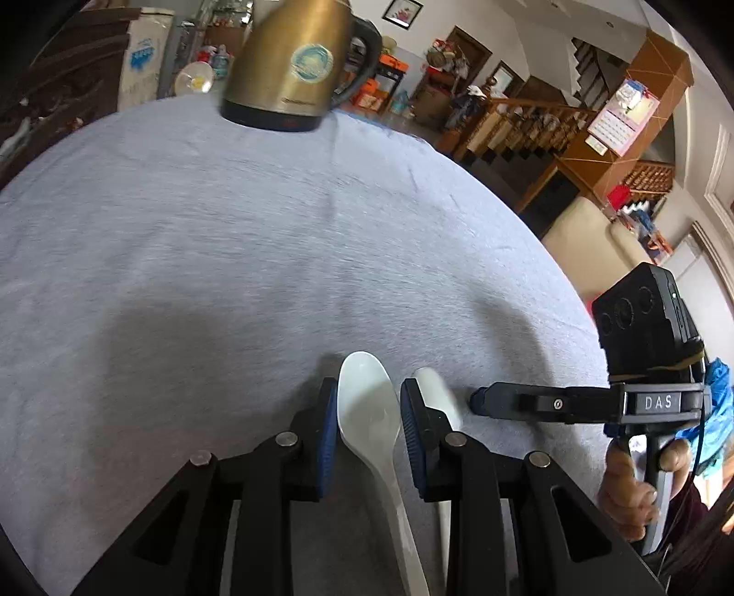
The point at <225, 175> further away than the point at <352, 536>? yes
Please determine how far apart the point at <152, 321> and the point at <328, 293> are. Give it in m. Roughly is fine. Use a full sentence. The actual distance between the point at <152, 321> and the point at <328, 293> is close to 0.10 m.
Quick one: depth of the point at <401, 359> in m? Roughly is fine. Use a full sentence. The depth at the point at <401, 359> is 0.16 m.
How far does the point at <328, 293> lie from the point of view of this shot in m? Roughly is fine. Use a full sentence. The depth of the point at <328, 293> is 0.16 m.
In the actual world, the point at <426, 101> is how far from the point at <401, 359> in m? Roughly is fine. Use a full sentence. From the point at <426, 101> to the point at <401, 359> it is 4.95 m.
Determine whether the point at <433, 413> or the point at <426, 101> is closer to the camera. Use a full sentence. From the camera's viewpoint, the closer of the point at <433, 413> and the point at <426, 101> is the point at <433, 413>.
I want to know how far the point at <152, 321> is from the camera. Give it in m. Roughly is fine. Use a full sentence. Relative to the camera, the point at <152, 321> sits at a depth of 0.11 m.
